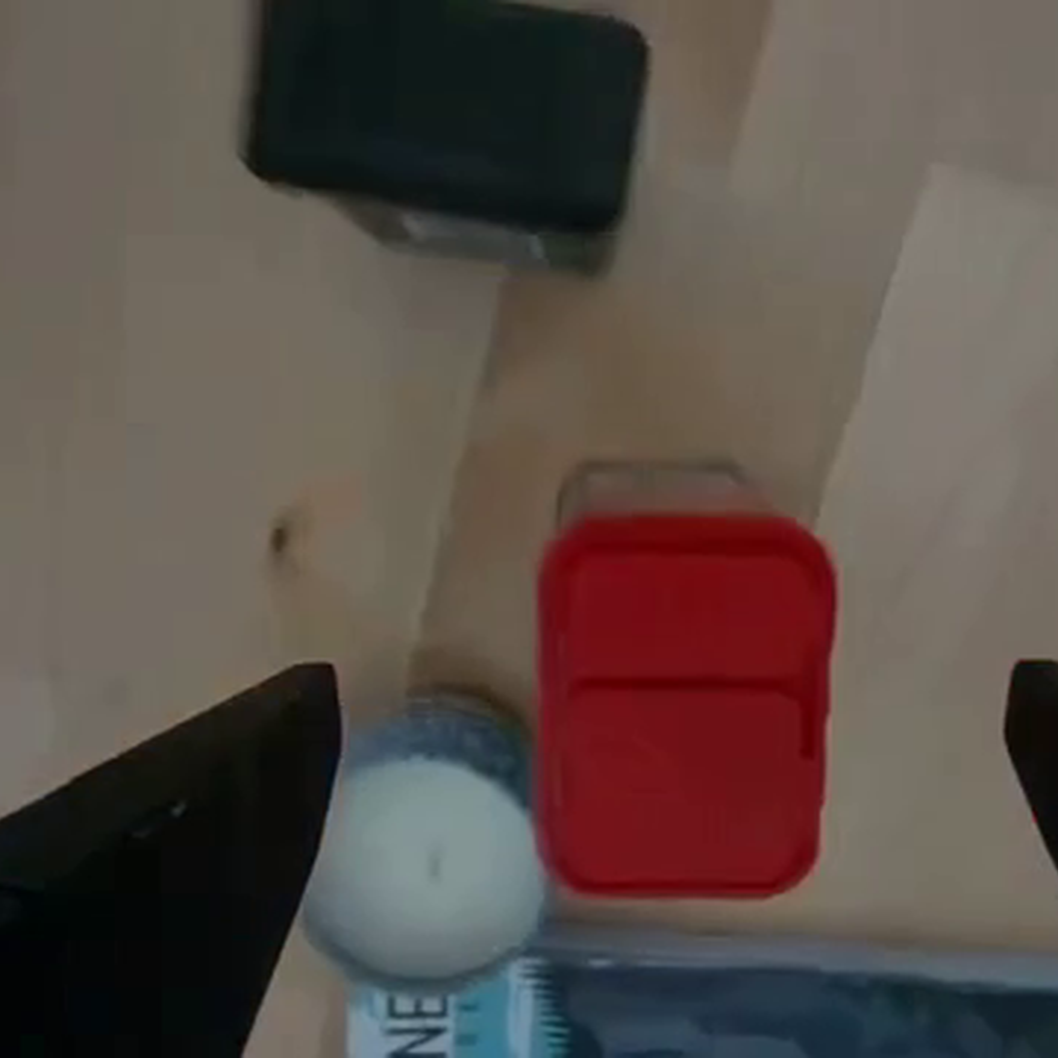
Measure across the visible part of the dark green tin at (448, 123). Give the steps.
Real size: about 5.7 cm
Edges: (246, 95), (636, 150)
Size in the image = sqrt((636 - 246)^2 + (150 - 95)^2) = 394 px
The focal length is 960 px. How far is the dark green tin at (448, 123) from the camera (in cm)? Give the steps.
Depth = focal length * real size / size in the image = 960 * 5.7 / 394 = 13.9 cm
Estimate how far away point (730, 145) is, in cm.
21.4
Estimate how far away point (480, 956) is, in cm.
21.3
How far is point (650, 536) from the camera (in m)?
0.15
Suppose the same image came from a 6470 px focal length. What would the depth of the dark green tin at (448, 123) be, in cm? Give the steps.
Depth = focal length * real size / size in the image = 6470 * 5.7 / 394 = 93.6 cm
